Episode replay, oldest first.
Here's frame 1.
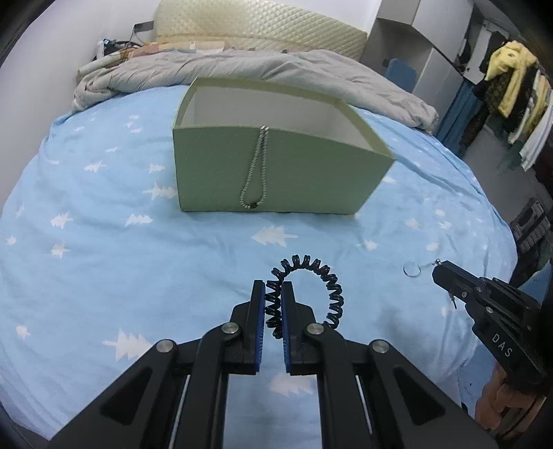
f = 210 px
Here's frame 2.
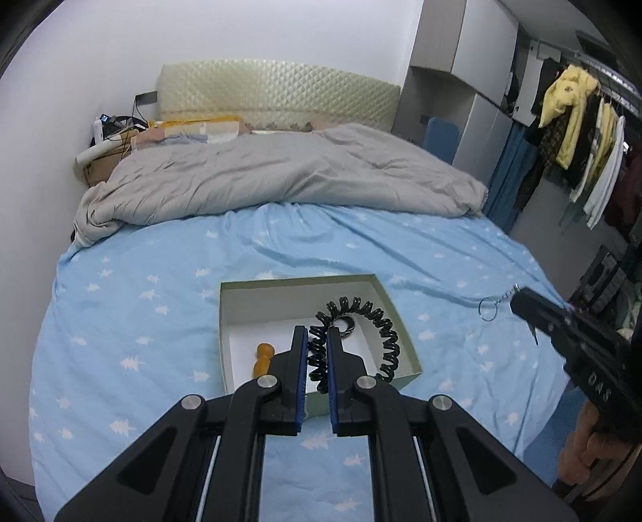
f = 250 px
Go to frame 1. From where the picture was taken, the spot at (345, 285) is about twenty-two centimetres away.
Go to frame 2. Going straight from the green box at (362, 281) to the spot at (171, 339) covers thirty-four centimetres.
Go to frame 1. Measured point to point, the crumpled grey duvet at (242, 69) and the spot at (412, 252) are sixty-eight centimetres apart.
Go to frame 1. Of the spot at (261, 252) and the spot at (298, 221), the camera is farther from the spot at (298, 221).
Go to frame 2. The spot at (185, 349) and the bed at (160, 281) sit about eighteen centimetres from each other.
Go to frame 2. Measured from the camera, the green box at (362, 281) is forty centimetres away.
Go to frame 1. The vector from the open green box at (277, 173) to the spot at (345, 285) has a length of fourteen centimetres.
